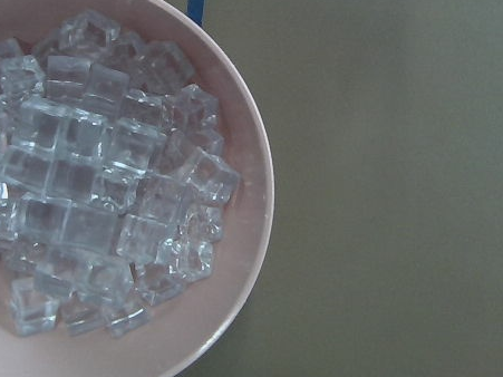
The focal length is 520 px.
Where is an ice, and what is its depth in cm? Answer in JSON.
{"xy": [34, 308], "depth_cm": 28.0}
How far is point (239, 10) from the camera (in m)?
0.32
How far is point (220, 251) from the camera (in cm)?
28.0
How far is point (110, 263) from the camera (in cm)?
27.8
